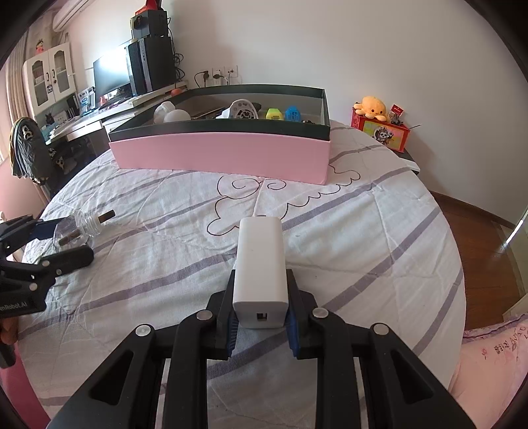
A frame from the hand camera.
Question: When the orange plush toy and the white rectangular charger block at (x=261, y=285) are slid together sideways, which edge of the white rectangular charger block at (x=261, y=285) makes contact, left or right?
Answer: right

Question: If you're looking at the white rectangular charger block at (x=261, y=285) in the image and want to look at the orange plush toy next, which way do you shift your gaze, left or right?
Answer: right

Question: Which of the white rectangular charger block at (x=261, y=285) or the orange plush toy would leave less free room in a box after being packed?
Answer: the orange plush toy

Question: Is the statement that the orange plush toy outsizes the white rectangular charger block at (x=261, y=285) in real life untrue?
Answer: no

